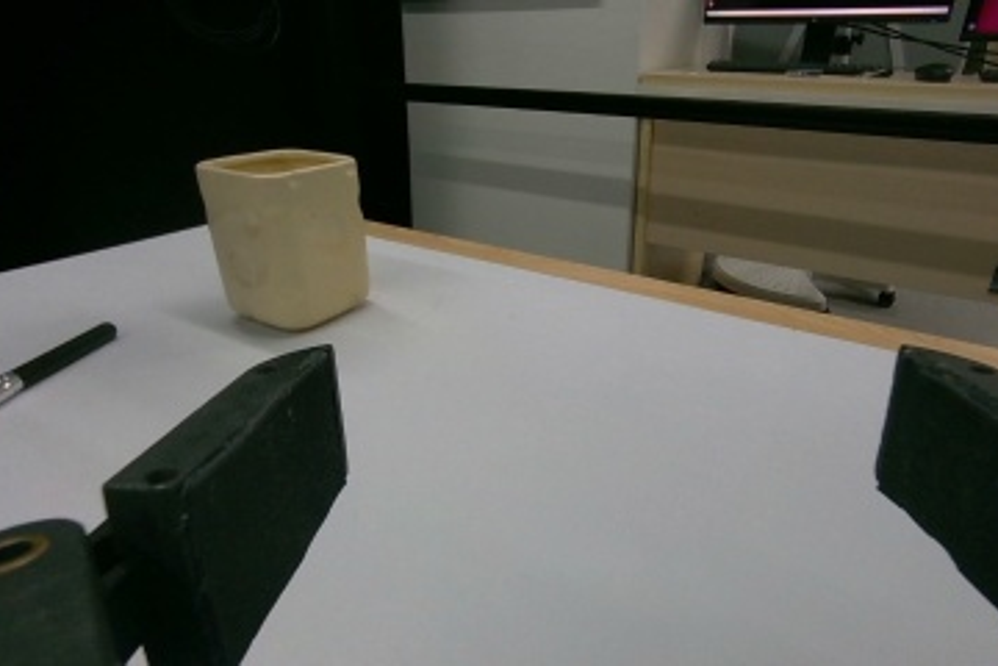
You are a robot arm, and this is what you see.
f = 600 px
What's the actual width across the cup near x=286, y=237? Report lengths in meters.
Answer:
approximately 0.100 m
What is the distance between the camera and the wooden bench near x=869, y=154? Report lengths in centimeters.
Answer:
approximately 127.2 cm
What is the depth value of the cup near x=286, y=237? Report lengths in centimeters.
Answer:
approximately 38.1 cm
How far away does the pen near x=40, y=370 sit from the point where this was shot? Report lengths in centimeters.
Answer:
approximately 35.2 cm
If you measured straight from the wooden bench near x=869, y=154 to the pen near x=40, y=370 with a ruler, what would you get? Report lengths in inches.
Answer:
approximately 54.9 in
